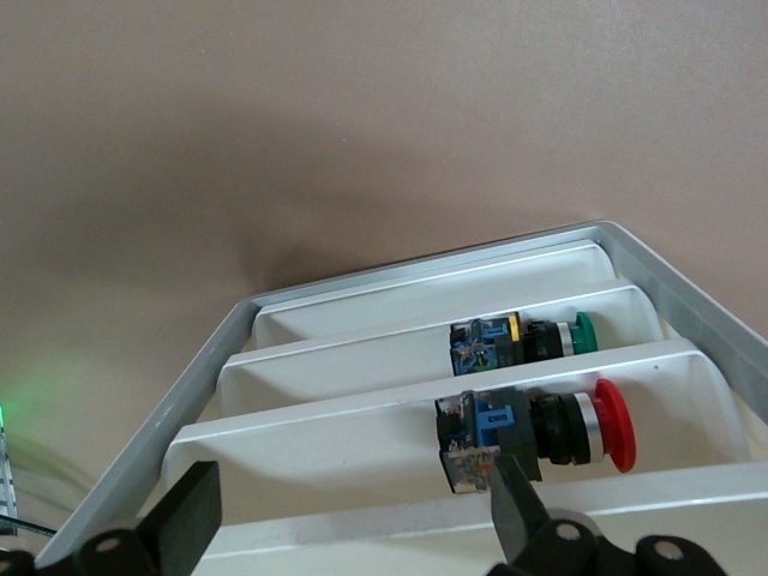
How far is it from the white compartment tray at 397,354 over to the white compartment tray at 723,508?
6.7 in
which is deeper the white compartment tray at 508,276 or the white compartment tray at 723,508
the white compartment tray at 508,276
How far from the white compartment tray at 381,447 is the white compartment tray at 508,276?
6.3 in
